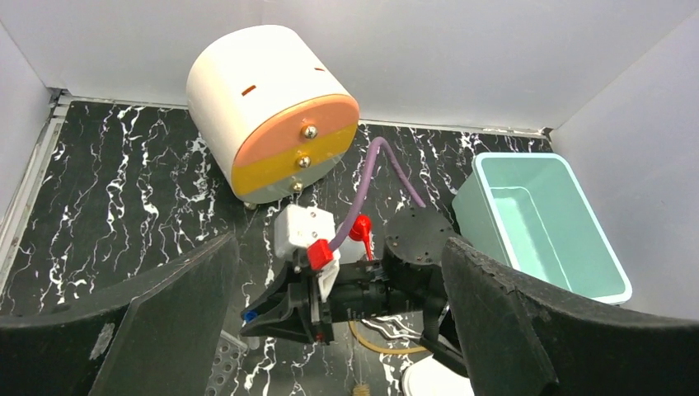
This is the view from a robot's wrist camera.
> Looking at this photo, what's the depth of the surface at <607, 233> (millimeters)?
801 mm
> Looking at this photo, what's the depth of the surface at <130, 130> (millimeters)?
680 mm
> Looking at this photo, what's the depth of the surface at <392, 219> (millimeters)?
300 mm
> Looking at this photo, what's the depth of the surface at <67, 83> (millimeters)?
678 mm
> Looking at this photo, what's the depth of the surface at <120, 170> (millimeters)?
637 mm
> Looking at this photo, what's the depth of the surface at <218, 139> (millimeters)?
512 mm
